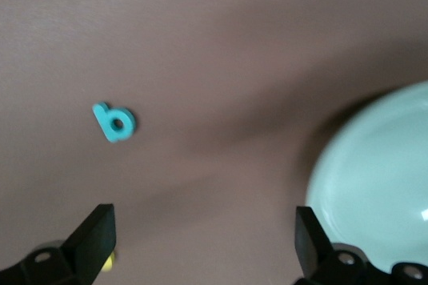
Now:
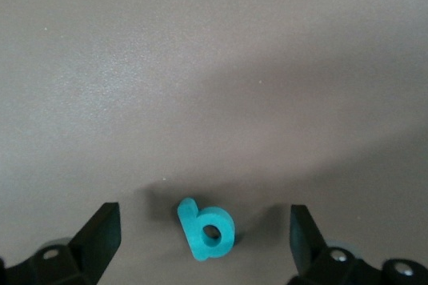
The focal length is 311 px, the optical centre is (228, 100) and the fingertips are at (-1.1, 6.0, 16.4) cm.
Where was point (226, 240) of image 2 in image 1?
[128, 128]
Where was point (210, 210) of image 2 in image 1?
[115, 108]
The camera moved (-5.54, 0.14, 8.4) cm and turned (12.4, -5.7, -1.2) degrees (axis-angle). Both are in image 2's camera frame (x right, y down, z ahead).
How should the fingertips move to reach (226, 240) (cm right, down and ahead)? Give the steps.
Match in image 1: (128, 128)
Lens distortion: small
Without the rotation = (128, 128) rotated by (-12.4, 5.7, 1.2) degrees = (157, 195)
Parallax in x = 157 - 226 = -69 px
Pixels from centre = 157 - 228 = -71 px
Depth = (focal length * move right - pixels from centre * move ahead) / parallax = (311 * (-5.54) - (-71) * 8.4) / (-69) = (-1722.94 - (-596.4)) / (-69) = -1126.54 / (-69) = 16.3 cm
Right of the camera = (x - centre x) * depth / focal length = (226 - 228) * 16.3 / 311 = -0.1 cm
Down from the camera = (y - centre y) * depth / focal length = (240 - 100) * 16.3 / 311 = 7.3 cm
From the fingertips = (right, down, depth) - fingertips = (-0.1, 7.3, 16.3) - (-1.1, 6.0, 16.4) = (1.0, 1.3, -0.1) cm
Would the fingertips close on that exact spot? maybe
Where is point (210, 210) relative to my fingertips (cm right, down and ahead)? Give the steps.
Match in image 1: (115, 108)
Lens distortion: small
Without the rotation = (115, 108) rotated by (-12.4, 5.7, 1.2) degrees = (146, 173)
Parallax in x = 146 - 210 = -64 px
Pixels from centre = 146 - 228 = -82 px
Depth = (focal length * move right - pixels from centre * move ahead) / parallax = (311 * (-5.54) - (-82) * 8.4) / (-64) = (-1722.94 - (-688.8)) / (-64) = -1034.14 / (-64) = 16.2 cm
Right of the camera = (x - centre x) * depth / focal length = (210 - 228) * 16.2 / 311 = -0.9 cm
Down from the camera = (y - centre y) * depth / focal length = (210 - 100) * 16.2 / 311 = 5.7 cm
From the fingertips = (right, down, depth) - fingertips = (-0.9, 5.7, 16.2) - (-1.1, 6.0, 16.4) = (0.2, -0.3, -0.2) cm
Would the fingertips close on that exact spot? yes
